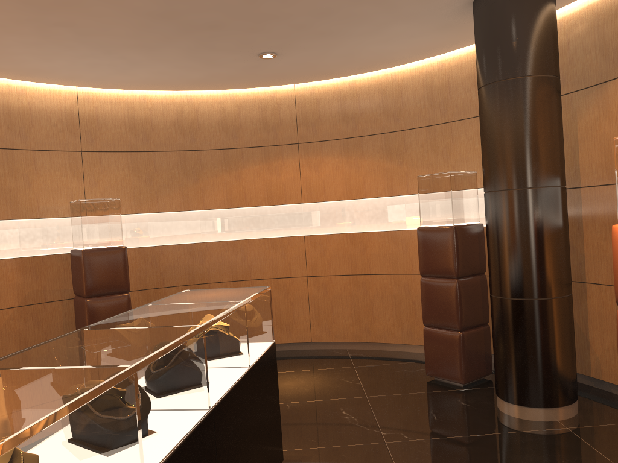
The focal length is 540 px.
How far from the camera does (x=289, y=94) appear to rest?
666 centimetres

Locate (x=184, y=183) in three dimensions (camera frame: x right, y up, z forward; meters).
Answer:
(-1.54, 0.59, 6.61)

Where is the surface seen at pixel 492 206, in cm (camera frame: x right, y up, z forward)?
(145, 20, 422)

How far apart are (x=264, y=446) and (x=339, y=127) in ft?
14.0

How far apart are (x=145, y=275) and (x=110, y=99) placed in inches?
83.3

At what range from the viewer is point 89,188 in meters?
6.15

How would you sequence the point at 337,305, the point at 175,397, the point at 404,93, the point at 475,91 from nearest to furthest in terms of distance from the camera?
the point at 175,397
the point at 475,91
the point at 404,93
the point at 337,305

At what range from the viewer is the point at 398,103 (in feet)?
20.3

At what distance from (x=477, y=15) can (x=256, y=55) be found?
2161 millimetres

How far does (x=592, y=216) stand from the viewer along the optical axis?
14.9 feet

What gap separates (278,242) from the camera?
22.1ft

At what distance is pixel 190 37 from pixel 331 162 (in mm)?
2449

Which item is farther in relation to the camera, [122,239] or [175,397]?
[122,239]

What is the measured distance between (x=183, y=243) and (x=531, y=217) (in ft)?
13.6

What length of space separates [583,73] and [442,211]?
1.65 meters

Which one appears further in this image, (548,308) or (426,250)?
(426,250)

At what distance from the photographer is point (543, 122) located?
400cm

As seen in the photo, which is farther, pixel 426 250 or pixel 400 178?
pixel 400 178

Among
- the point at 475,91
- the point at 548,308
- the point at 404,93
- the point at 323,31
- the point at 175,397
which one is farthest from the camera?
the point at 404,93

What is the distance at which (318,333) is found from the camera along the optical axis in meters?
6.69

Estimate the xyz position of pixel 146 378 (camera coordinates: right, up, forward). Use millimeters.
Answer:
(-534, -486, 1763)

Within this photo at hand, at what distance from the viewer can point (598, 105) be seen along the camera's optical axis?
442 centimetres

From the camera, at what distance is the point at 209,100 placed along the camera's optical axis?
667cm
